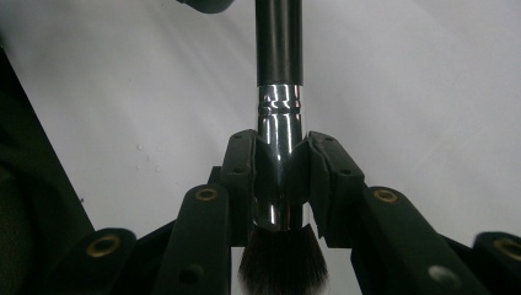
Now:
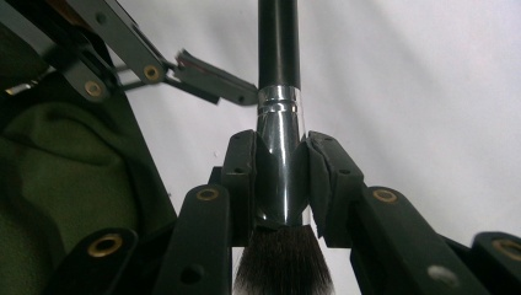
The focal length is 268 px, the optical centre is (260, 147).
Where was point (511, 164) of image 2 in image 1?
[420, 120]
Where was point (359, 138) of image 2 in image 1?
hidden
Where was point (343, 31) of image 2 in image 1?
hidden
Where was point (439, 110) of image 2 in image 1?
[355, 80]
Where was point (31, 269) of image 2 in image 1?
out of view
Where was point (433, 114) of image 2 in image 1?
[351, 84]
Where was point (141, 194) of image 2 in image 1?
[44, 210]
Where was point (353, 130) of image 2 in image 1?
hidden
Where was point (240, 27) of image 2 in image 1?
[161, 18]
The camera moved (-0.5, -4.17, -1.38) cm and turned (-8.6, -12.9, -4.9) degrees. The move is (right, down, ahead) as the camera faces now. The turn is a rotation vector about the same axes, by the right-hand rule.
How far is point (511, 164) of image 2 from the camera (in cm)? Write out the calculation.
Match in image 1: (420, 120)
Lens distortion: small
Corrected for the turn = (420, 120) rotated by (8.6, 12.9, 4.9) degrees = (527, 89)
Parallax in y = 89 - 164 = -75 px
Pixels from centre = 89 - 147 = -58 px
Depth = (focal length * move down - pixels from centre * move ahead) / parallax = (268 * (-4.17) - (-58) * (-1.38)) / (-75) = (-1117.56 - 80.04) / (-75) = -1197.6 / (-75) = 16.0 cm
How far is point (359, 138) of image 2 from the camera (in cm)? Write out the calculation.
Match in image 1: hidden, so can't triangulate
Depth: about 18.6 cm
